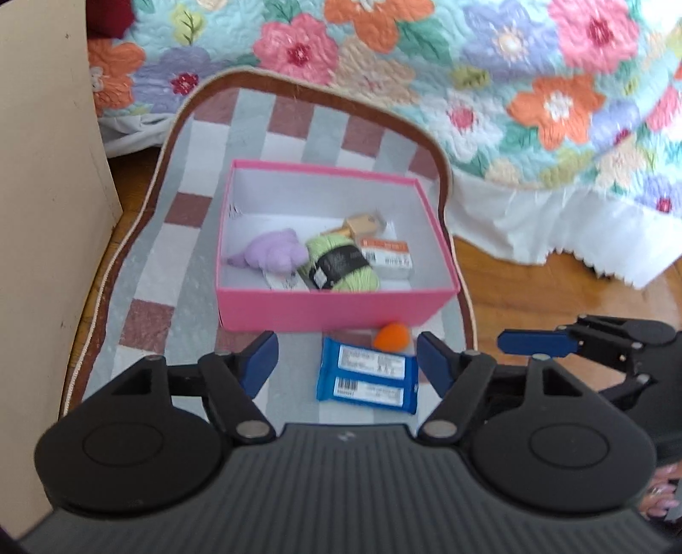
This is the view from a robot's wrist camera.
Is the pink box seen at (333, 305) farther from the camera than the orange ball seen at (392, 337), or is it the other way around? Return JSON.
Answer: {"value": "orange ball"}
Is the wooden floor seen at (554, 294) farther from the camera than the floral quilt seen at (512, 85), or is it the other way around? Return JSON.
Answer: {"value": "wooden floor"}
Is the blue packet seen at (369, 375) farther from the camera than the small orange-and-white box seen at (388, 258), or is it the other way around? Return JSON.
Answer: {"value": "small orange-and-white box"}
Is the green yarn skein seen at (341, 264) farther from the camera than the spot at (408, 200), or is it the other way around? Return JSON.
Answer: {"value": "spot at (408, 200)"}
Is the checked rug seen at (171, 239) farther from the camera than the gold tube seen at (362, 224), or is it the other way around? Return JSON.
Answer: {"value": "gold tube"}
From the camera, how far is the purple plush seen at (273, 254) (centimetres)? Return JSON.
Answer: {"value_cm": 39.9}
